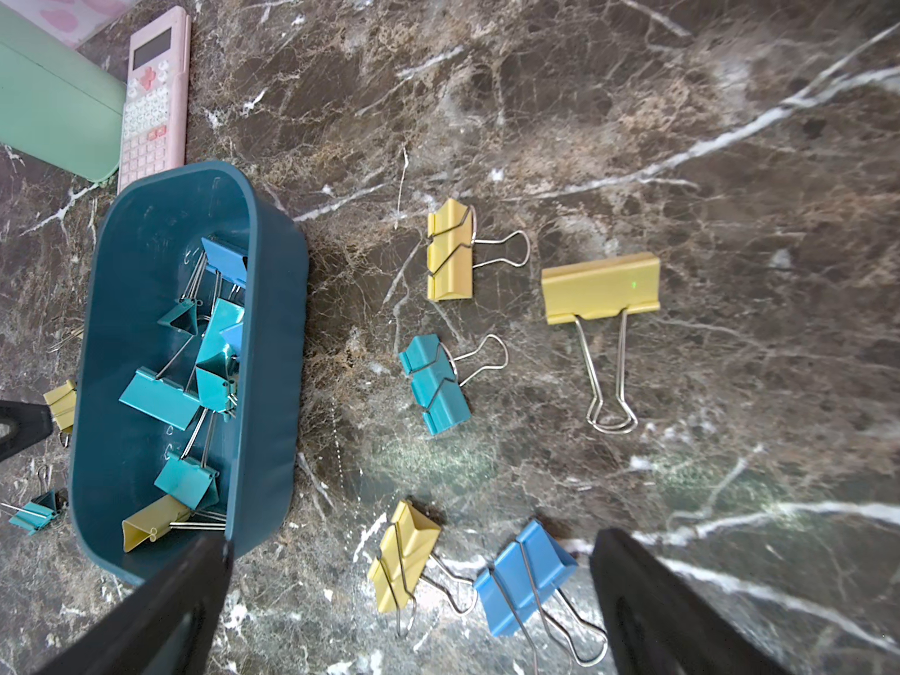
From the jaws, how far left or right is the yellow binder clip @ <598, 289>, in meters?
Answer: Roughly 0.093 m to the right.
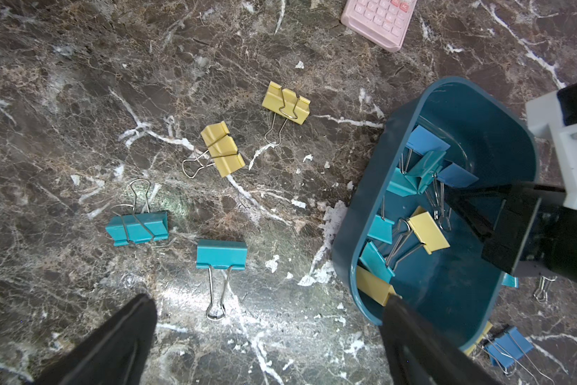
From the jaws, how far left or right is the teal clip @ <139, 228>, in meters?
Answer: Roughly 0.121 m to the left.
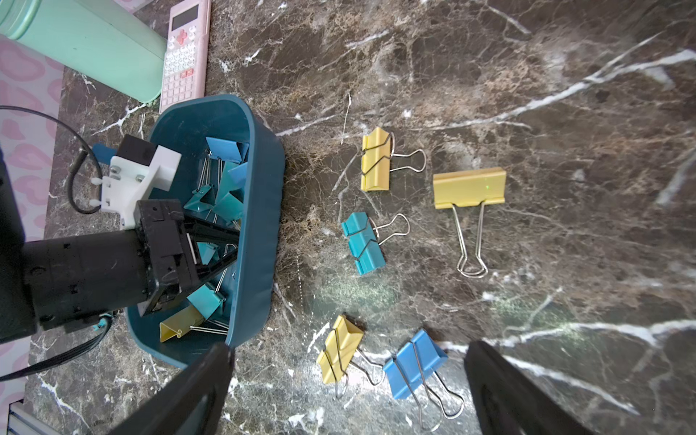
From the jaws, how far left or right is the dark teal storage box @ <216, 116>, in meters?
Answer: Roughly 0.146 m to the left.
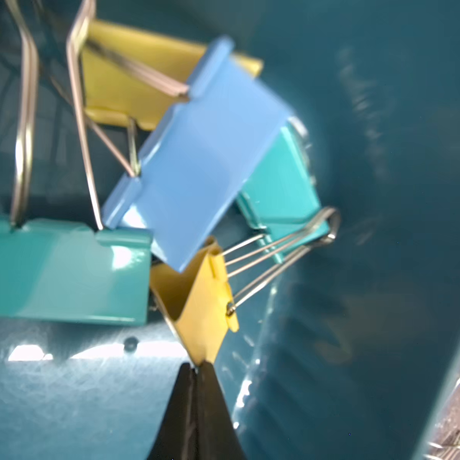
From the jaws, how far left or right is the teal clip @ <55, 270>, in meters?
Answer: Roughly 0.041 m to the left.
